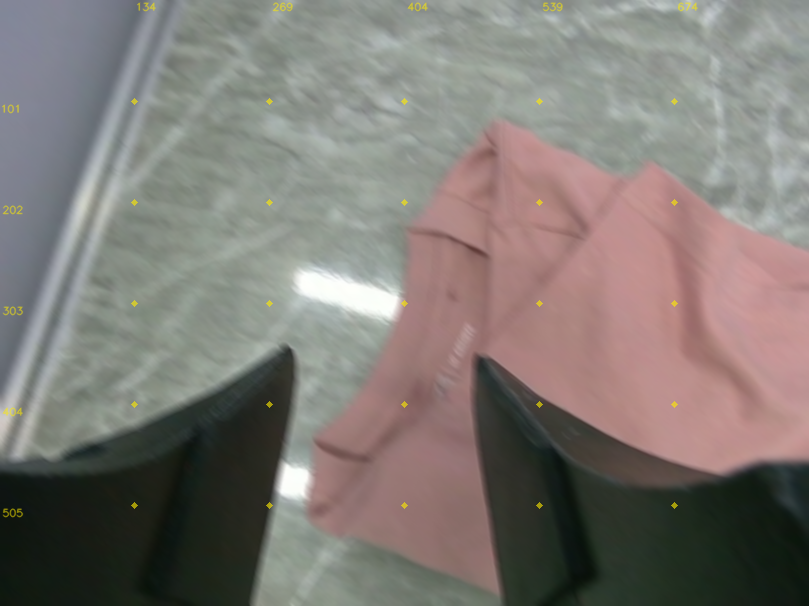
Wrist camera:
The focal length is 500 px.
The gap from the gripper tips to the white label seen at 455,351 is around 0.142 m.
